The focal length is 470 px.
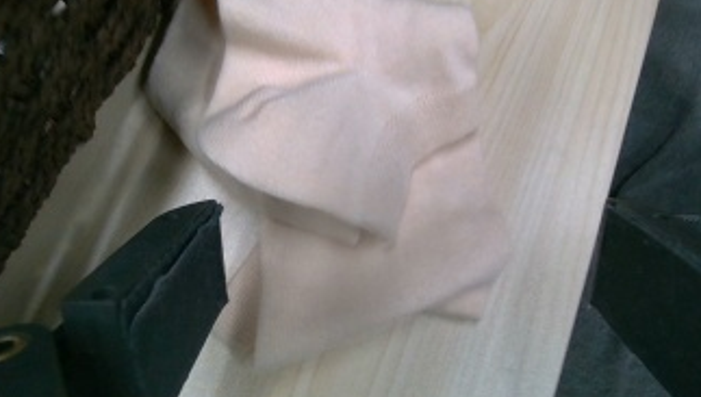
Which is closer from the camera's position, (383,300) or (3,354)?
(3,354)

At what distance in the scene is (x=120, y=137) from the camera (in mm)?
152

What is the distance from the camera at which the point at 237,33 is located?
13.9 cm

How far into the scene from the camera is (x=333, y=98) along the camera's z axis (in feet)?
0.464

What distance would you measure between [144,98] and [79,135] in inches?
0.92

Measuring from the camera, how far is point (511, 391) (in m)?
0.157

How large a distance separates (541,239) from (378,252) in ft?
0.200

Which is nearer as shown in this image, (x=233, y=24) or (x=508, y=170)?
(x=233, y=24)

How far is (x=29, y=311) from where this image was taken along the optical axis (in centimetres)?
13.9

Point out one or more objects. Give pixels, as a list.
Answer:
- crumpled peach cloth [337, 142]

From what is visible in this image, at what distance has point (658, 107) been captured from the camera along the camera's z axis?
27.1 centimetres

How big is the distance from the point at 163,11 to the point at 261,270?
0.093 metres

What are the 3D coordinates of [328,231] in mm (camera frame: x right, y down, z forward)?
(-7, 11, 154)

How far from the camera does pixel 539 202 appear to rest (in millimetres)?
172

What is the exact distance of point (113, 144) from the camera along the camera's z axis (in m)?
0.151

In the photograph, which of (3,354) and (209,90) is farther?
(209,90)

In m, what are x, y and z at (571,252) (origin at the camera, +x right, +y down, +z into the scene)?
(0.081, 0.020, 0.170)
